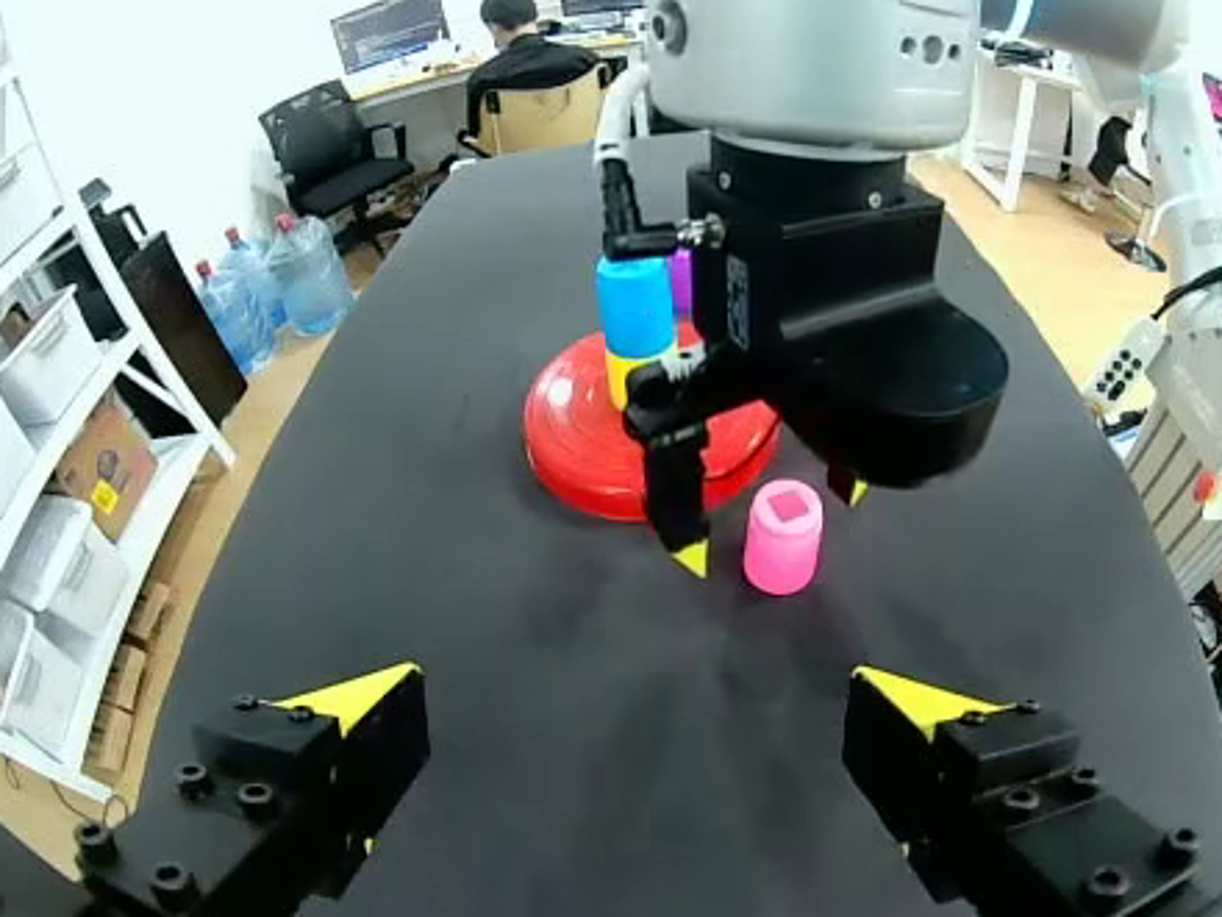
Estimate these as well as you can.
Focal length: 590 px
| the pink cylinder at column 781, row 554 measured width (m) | 0.035 |
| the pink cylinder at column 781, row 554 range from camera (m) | 0.281 |
